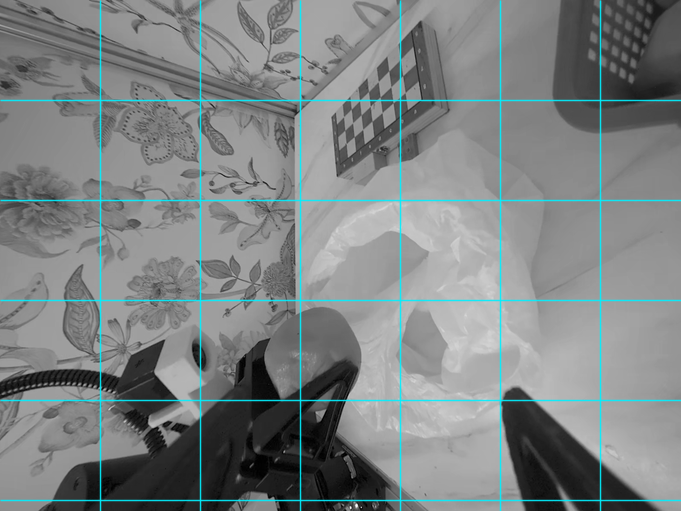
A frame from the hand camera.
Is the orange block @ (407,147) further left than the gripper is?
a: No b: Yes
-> a
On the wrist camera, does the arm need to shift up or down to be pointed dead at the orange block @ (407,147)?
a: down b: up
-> b
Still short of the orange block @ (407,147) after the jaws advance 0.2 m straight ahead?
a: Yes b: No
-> a
